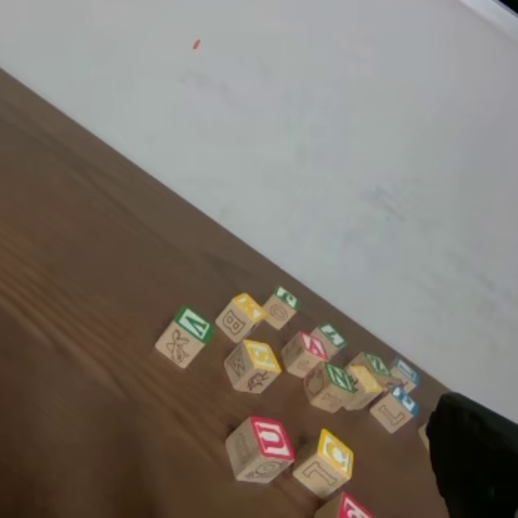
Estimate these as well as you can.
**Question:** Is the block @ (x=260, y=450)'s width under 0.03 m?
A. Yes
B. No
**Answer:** B.

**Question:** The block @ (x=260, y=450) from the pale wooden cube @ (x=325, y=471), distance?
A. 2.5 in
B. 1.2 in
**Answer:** A.

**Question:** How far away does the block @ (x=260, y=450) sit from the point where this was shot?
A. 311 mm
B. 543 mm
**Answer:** A.

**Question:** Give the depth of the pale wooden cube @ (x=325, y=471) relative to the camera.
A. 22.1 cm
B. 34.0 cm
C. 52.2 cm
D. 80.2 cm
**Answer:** B.

